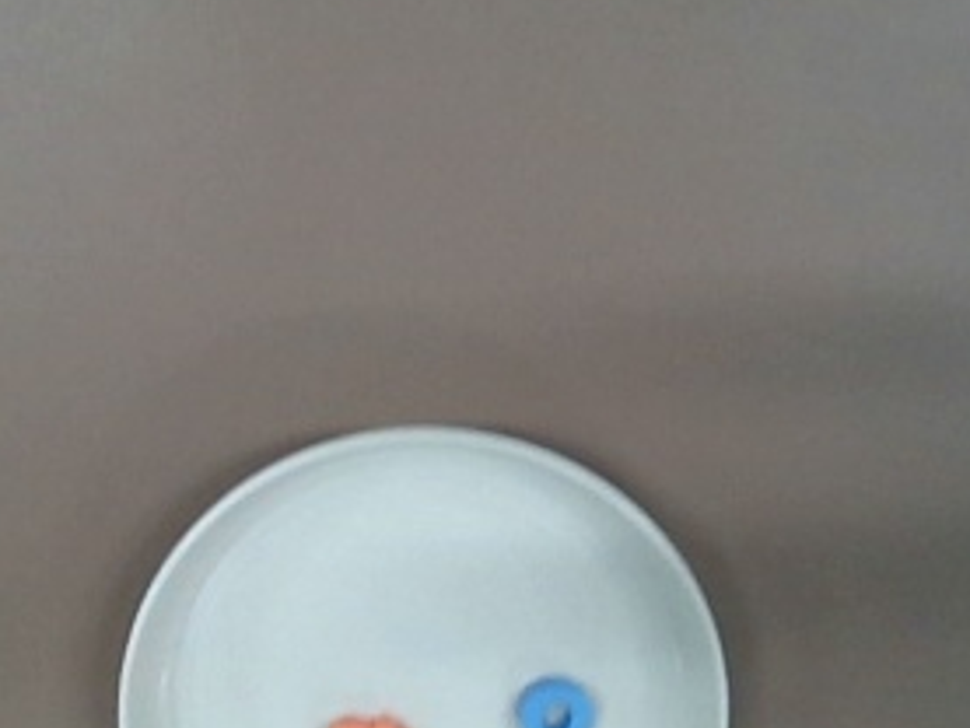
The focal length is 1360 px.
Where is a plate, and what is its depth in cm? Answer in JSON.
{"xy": [425, 673], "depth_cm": 45.9}
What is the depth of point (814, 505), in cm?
44.8
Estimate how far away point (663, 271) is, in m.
0.434
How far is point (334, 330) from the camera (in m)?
0.441
